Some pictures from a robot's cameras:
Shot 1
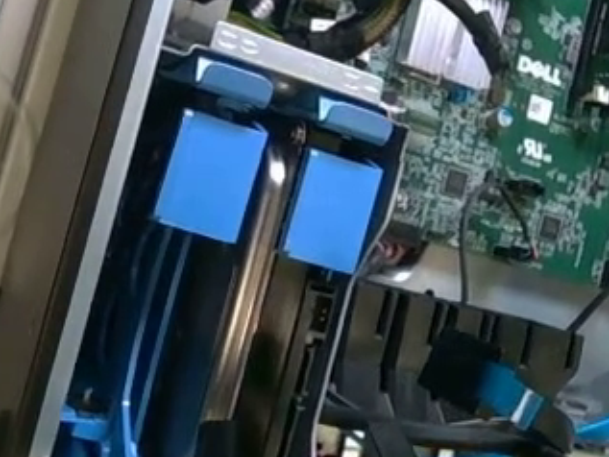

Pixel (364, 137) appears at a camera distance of 18.0 cm.
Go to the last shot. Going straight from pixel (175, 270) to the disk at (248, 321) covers 2.5 cm.
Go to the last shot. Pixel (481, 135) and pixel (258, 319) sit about 21.2 cm from each other.
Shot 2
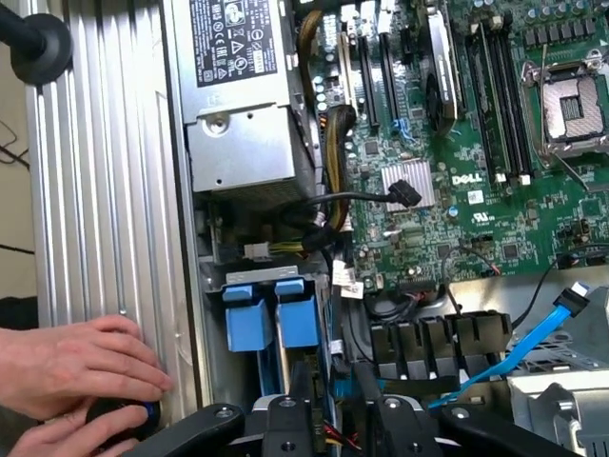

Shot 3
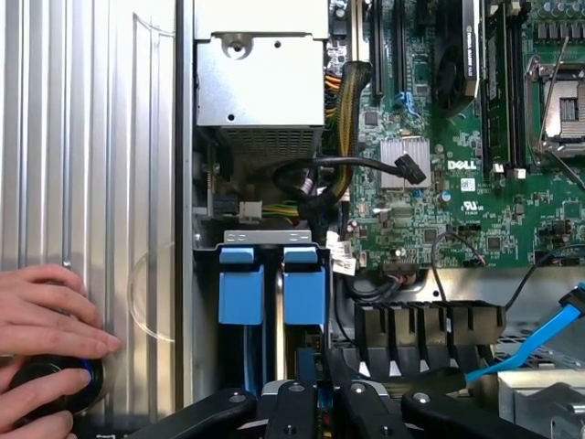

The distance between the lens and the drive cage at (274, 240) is 18.5 cm.
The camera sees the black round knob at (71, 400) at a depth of 29.5 cm.
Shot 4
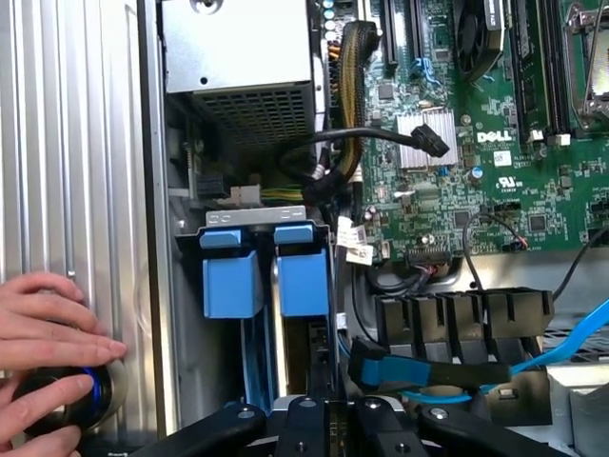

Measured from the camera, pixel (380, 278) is 30.5 cm away.
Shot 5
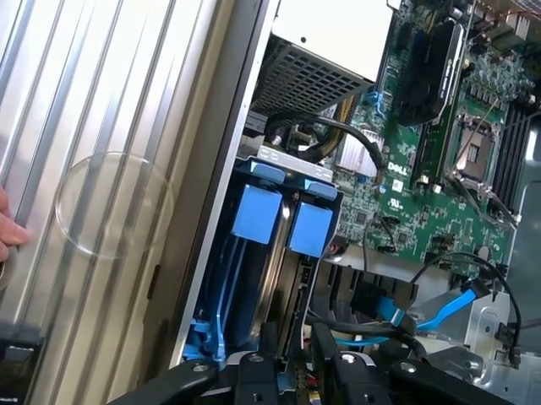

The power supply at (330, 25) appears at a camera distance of 17.1 cm.
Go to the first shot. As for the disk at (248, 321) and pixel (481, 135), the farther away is pixel (481, 135).
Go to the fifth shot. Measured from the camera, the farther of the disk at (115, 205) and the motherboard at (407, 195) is the motherboard.
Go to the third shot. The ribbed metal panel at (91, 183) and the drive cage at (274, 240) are 25.2 cm apart.
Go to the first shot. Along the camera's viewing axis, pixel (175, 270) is 19.5 cm out.
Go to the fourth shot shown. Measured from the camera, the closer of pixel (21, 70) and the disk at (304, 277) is the disk at (304, 277).
